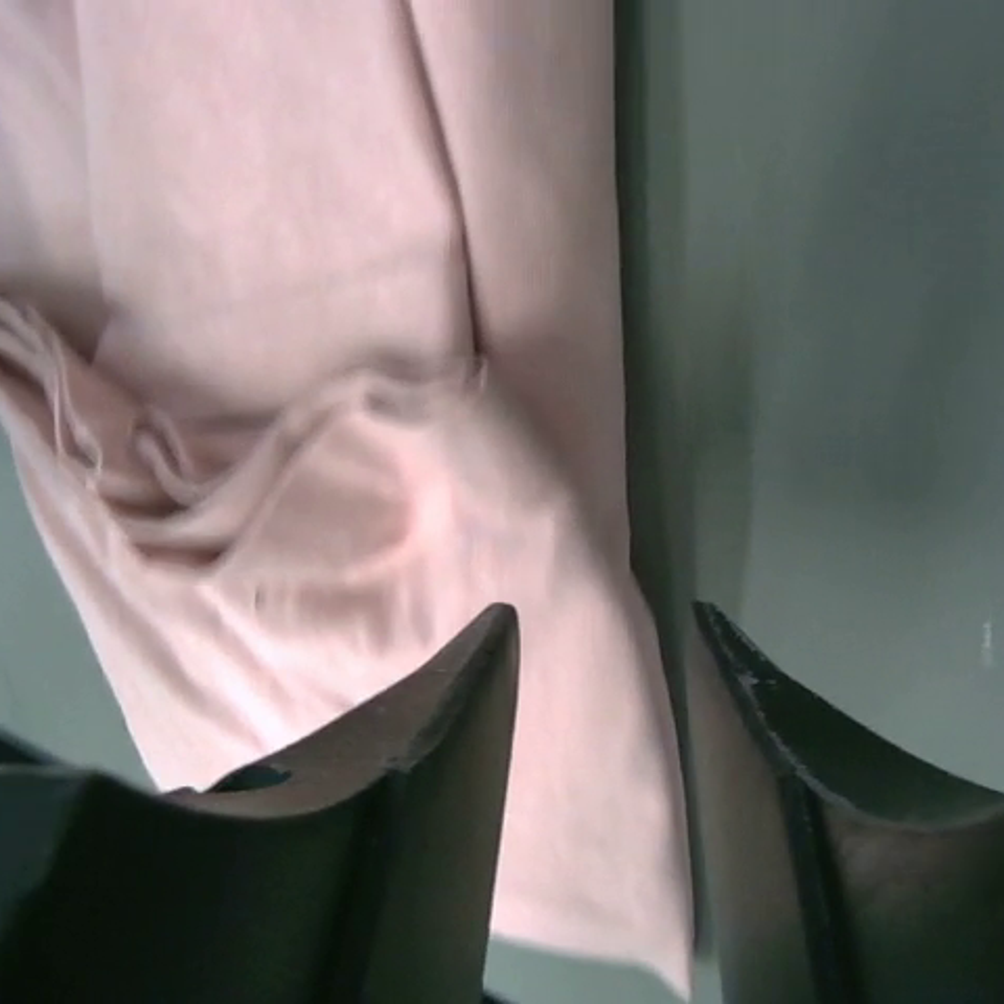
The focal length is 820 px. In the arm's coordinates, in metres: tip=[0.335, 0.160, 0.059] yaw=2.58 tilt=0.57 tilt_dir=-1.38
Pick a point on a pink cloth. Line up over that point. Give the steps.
Pink cloth: at (312, 417)
Where the gripper would land: (681, 519)
Gap right in the picture ≈ -0.075 m
Gap up in the picture ≈ 0.022 m
Picture right, in the arm's axes = (cos(yaw), sin(yaw)) = (cos(2.58), sin(2.58)) = (-0.846, 0.533)
Picture up, in the arm's axes = (-sin(yaw), cos(yaw)) = (-0.533, -0.846)
Move = gap right × picture right + gap up × picture up = -0.075 × (-0.846, 0.533) + 0.022 × (-0.533, -0.846) = (0.052, -0.059) m
Goal = tip + move = (0.335, 0.160) + (0.052, -0.059) = (0.387, 0.101) m
Distance to move = √(0.052² + (-0.059)²) = 0.079 m
Lined up to begin with (within 0.02 m)? 0.079 ≥ 0.02, so no
